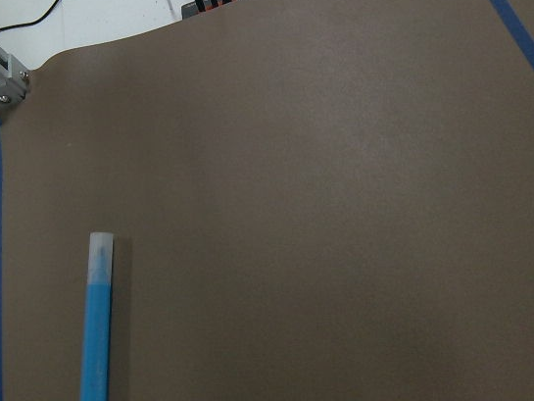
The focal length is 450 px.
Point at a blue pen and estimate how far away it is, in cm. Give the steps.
Location: (94, 386)
Endpoints: (85, 316), (110, 317)
Apparent span = √((110 − 85)² + (317 − 316)²) = 25 px
True span ≈ 1.6 cm
Depth = focal length × true span / apparent span = 450 × 1.6 / 25 = 28.8 cm
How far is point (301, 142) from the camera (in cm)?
31.5
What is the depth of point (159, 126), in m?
0.349
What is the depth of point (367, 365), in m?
0.252
